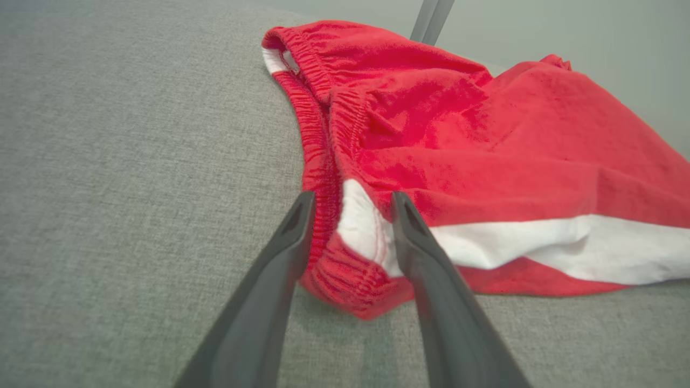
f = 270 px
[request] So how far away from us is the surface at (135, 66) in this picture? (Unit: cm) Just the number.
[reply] 16
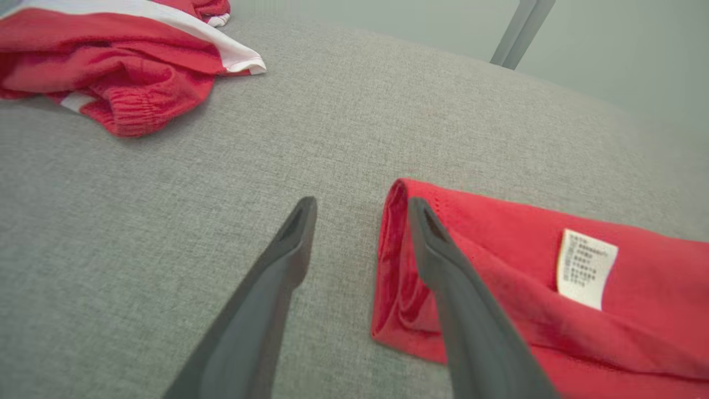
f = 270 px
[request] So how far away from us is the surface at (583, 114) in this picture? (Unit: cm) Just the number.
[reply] 26
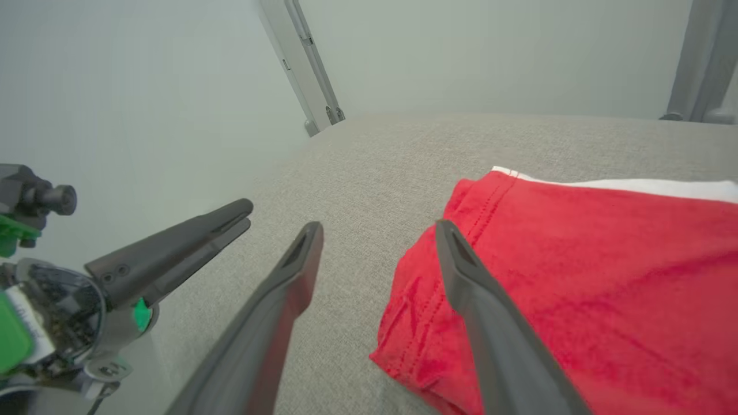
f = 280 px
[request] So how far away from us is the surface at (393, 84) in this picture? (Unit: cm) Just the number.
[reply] 79
